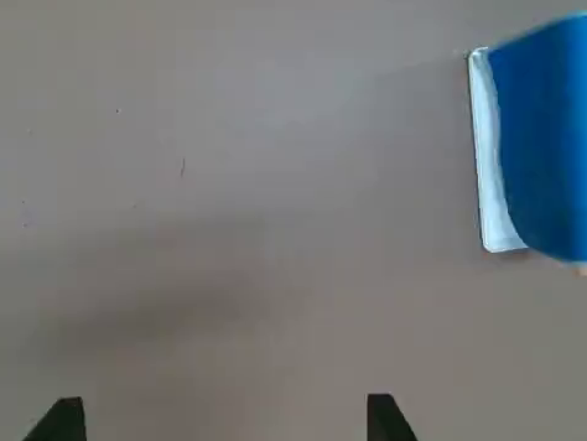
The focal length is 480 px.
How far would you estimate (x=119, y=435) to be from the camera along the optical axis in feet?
1.945

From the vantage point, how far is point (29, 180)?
54.0 cm

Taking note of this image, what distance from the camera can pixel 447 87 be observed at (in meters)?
0.573

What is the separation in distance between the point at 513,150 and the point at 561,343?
10.31 inches

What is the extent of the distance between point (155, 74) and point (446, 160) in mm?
354

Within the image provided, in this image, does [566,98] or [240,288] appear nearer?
[566,98]

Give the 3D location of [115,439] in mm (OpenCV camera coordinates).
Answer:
(-229, 282, 593)

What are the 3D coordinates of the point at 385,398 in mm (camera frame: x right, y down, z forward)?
(24, 47, 126)

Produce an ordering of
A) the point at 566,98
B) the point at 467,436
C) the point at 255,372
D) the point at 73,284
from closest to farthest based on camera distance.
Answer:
the point at 566,98, the point at 73,284, the point at 255,372, the point at 467,436

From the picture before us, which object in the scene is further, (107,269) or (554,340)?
(554,340)

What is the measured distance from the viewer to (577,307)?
62.7 centimetres

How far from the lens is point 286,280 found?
0.586m

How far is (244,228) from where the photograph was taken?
1.878ft

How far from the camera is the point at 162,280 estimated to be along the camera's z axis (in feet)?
1.874

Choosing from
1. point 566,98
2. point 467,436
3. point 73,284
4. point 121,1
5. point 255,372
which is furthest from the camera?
point 467,436

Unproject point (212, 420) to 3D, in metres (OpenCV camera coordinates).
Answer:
(-0.104, 0.257, 0.602)

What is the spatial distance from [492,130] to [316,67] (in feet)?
0.723

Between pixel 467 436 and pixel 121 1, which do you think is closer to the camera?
pixel 121 1

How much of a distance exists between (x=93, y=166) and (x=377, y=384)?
44.2cm

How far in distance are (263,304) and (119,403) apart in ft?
0.735

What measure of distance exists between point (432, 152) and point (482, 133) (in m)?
0.062

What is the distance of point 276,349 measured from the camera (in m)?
0.597

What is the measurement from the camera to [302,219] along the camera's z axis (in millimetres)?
578
